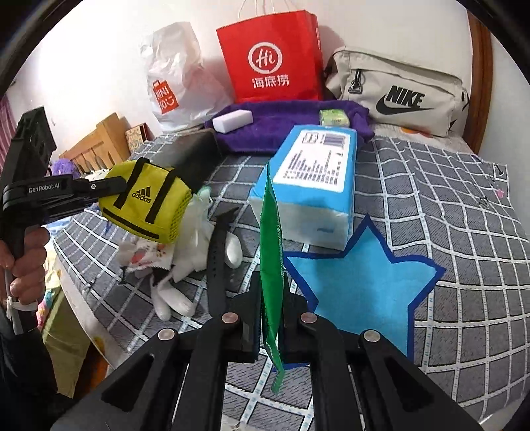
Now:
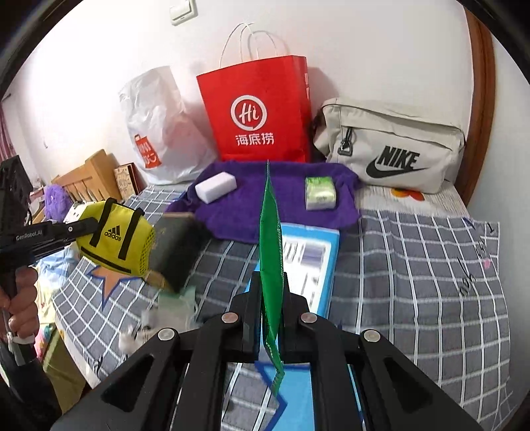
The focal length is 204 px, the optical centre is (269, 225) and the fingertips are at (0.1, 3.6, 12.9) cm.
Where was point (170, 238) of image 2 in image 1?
[187, 148]
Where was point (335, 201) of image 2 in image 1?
[349, 123]
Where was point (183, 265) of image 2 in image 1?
[199, 172]
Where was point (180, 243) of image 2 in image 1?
[197, 154]
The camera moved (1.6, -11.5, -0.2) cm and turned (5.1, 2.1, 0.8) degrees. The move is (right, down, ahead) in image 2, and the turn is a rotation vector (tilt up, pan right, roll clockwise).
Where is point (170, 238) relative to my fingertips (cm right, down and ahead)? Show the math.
In image 1: (187, 148)
Lens distortion: too large to triangulate
Estimated depth ≈ 28.2 cm
Right of the camera ≈ -14.8 cm
Down from the camera ≈ 1.9 cm
From the fingertips = (right, down, depth) − fingertips = (-14.8, 1.9, 28.2) − (0.1, 3.6, 12.9) = (-14.9, -1.7, 15.3) cm
Is that point where the fingertips would close? no
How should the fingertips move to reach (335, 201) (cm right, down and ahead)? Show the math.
In image 1: (349, 123)
Lens distortion: too large to triangulate
Estimated depth ≈ 34.5 cm
Right of the camera ≈ 11.6 cm
Down from the camera ≈ -4.2 cm
From the fingertips = (right, down, depth) − fingertips = (11.6, -4.2, 34.5) − (0.1, 3.6, 12.9) = (11.5, -7.8, 21.6) cm
Is that point where the fingertips would close? no
